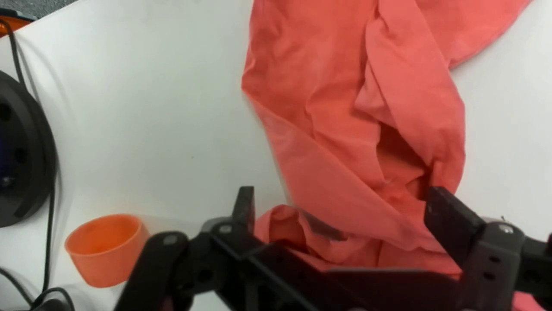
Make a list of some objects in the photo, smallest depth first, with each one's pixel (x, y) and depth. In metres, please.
red cloth: [358, 104], 0.218 m
orange plastic cup: [105, 250], 0.282 m
black round device: [28, 155], 0.286 m

